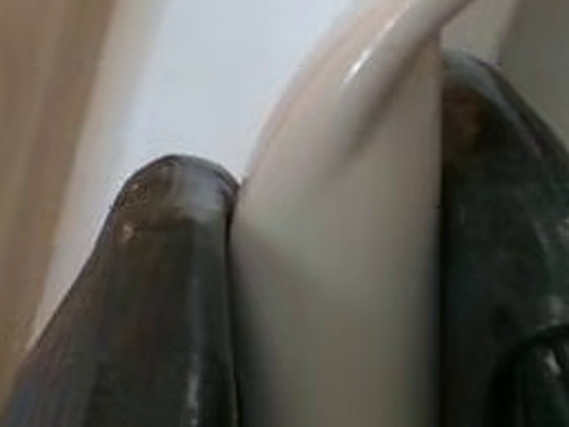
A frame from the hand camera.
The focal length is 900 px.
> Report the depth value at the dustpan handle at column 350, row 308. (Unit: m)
0.075 m
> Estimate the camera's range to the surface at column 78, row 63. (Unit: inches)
43.9 in
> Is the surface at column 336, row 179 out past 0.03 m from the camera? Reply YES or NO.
YES
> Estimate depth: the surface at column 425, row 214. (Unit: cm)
7.5 cm
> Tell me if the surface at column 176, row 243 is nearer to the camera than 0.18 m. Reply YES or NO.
YES
